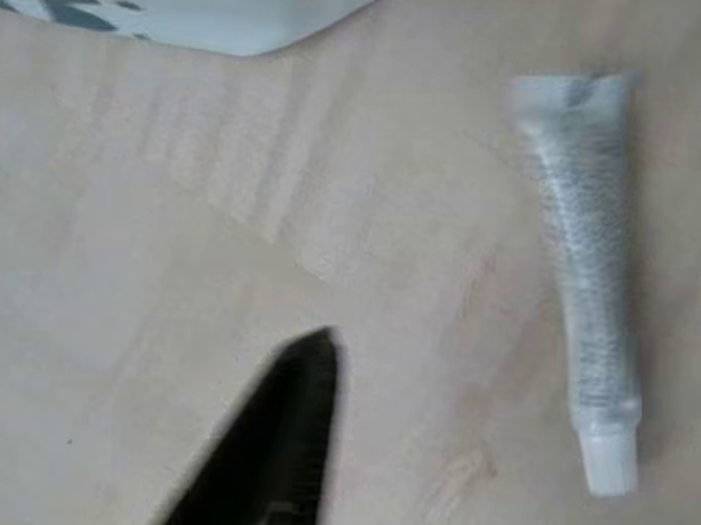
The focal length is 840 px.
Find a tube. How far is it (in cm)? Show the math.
Pixel: (592, 272)
Edge pixels: (571, 75), (582, 462)
Span in pixels = √((582 - 571)² + (462 - 75)²) = 387 px
True span ≈ 7.0 cm
Depth = focal length · true span / span in pixels = 840 · 7.0 / 387 = 15.2 cm
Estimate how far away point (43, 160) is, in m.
0.174
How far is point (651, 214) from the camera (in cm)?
14.7
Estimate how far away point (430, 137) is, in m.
0.153
